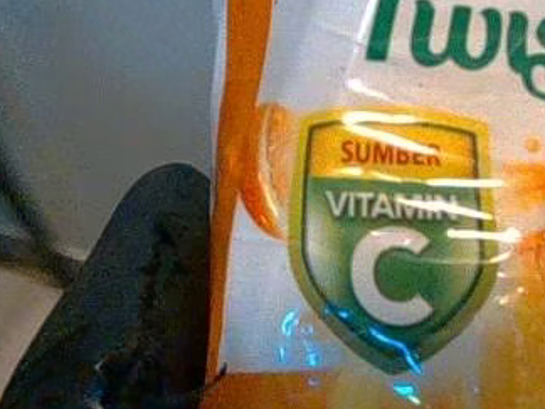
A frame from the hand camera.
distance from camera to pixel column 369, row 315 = 6.2 cm
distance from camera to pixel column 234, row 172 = 6.8 cm
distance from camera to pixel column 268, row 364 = 6.5 cm
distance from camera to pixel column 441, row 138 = 6.2 cm
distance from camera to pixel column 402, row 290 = 6.2 cm
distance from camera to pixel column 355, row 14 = 6.2 cm
